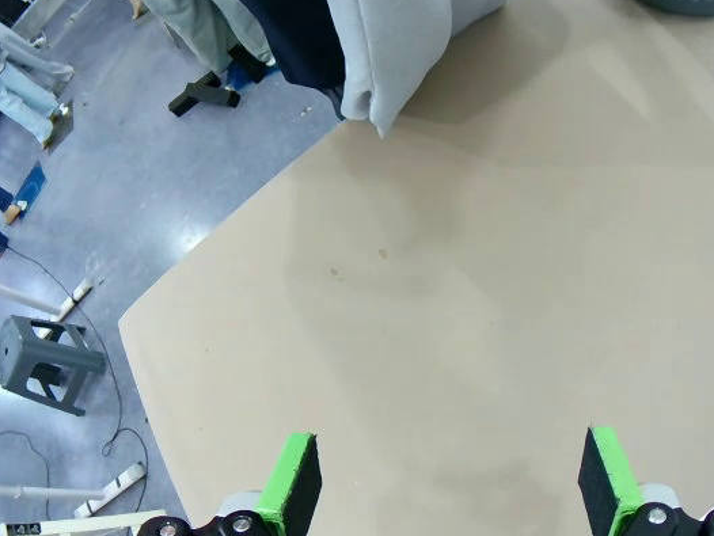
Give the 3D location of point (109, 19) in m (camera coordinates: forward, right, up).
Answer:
(3.084, -1.890, 1.902)

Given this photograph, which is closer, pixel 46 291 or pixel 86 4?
pixel 46 291

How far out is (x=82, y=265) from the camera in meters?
2.163

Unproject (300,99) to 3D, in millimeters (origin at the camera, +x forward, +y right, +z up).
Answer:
(1881, -226, 673)

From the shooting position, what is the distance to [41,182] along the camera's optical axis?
2.652 meters

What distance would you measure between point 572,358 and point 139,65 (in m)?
2.931

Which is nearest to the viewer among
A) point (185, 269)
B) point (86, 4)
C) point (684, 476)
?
point (684, 476)

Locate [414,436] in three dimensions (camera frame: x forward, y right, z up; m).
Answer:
(0.443, 0.054, -0.159)

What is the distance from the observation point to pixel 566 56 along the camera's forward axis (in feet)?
1.641

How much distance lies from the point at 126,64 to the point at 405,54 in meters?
2.887

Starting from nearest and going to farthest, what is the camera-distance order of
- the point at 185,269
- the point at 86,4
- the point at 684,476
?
the point at 684,476, the point at 185,269, the point at 86,4

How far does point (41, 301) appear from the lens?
203.5 centimetres

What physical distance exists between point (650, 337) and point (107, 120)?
2.875 metres

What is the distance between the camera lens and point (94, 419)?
71.61 inches

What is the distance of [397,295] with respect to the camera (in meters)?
0.496

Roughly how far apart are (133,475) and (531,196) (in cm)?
174.0

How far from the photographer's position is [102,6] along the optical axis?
3.283 meters

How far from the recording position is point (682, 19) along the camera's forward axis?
45.2 centimetres

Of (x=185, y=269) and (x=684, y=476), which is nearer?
(x=684, y=476)

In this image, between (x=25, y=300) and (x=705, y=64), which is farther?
(x=25, y=300)

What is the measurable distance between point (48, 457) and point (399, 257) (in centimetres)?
224.5

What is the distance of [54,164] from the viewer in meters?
2.634

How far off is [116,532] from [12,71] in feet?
8.833
